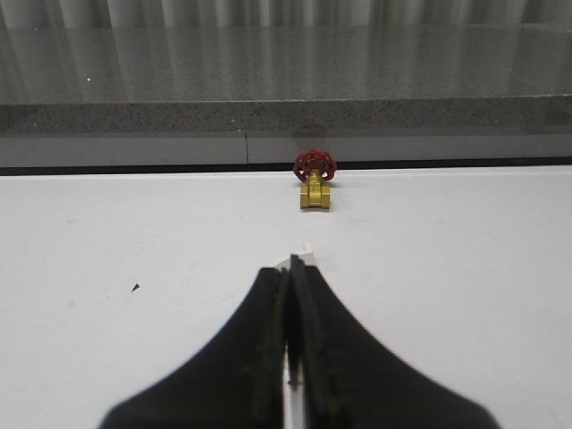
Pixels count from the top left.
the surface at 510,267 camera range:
0.394 m
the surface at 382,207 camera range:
0.494 m
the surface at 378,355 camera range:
0.075 m
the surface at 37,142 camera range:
0.574 m
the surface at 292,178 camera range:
0.563 m
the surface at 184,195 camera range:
0.528 m
